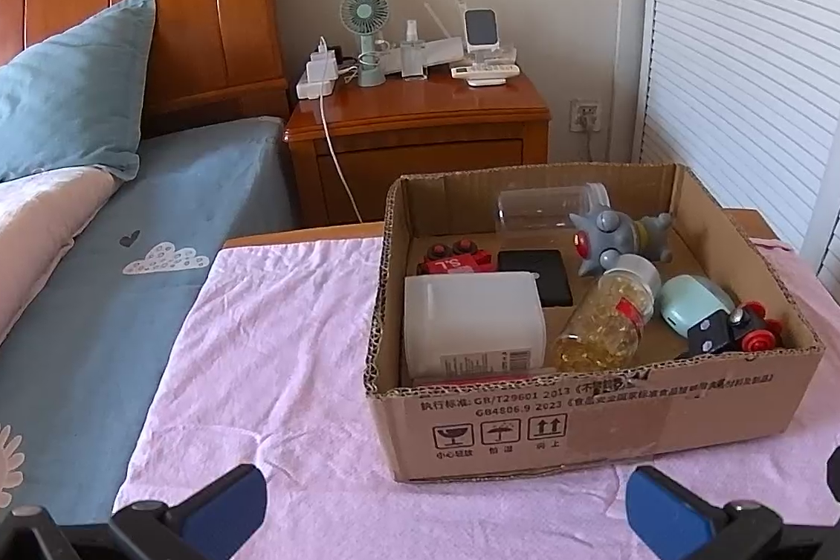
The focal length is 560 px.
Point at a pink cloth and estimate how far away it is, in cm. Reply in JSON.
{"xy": [320, 361], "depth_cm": 39.4}
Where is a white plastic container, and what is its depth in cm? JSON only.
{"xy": [472, 323], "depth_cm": 32.4}
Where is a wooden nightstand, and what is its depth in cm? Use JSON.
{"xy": [424, 137], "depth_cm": 94.7}
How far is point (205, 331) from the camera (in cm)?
42.7
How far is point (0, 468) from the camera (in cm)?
42.0
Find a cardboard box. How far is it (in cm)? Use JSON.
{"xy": [602, 427], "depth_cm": 28.5}
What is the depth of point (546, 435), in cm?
28.6
